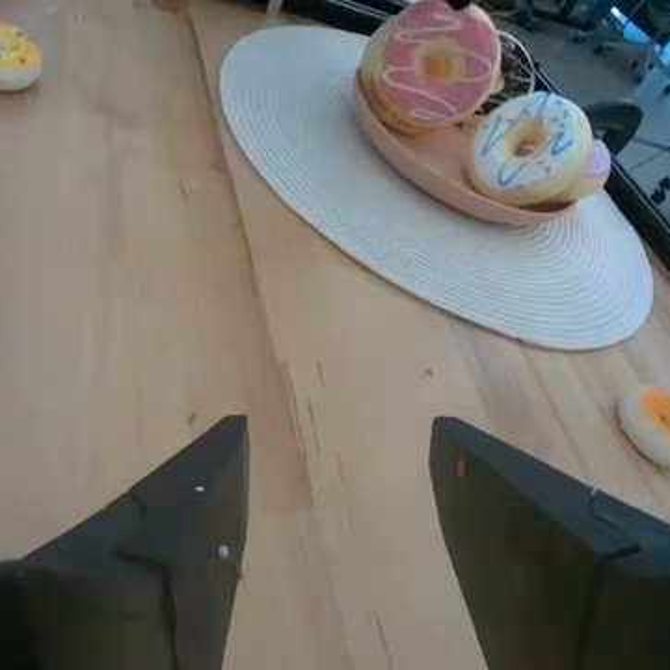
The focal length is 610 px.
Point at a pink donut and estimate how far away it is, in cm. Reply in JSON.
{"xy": [438, 71], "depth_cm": 40.7}
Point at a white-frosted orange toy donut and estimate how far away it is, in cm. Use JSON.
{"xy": [657, 419], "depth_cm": 33.2}
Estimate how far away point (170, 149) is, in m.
0.349
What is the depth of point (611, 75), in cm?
374.5
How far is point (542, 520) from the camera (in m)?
0.070
